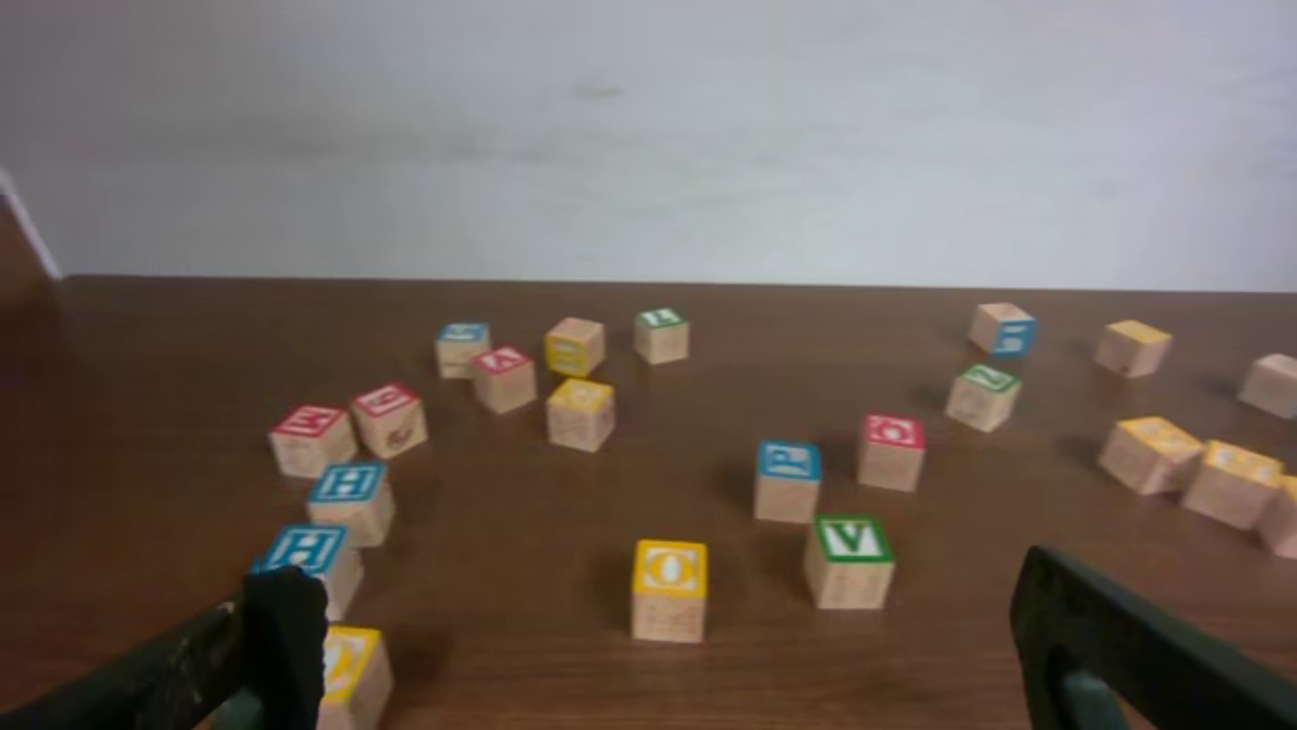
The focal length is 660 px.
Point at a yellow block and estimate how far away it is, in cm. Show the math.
Position in the image: (669, 560)
Opposite edges: (634, 566), (707, 571)
Apparent size = sqrt((707 - 634)^2 + (571 - 566)^2) = 73 px
Real size: about 3.2 cm
Depth = focal length * real size / apparent size = 660 * 3.2 / 73 = 28.9 cm
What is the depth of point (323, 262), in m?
0.645
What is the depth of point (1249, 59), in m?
0.543
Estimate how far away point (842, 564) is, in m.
0.294
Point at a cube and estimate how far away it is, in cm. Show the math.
Position in the image: (313, 439)
Opposite edges: (276, 460), (347, 420)
Apparent size = sqrt((347 - 276)^2 + (460 - 420)^2) = 81 px
Real size: about 4.5 cm
Depth = focal length * real size / apparent size = 660 * 4.5 / 81 = 36.7 cm
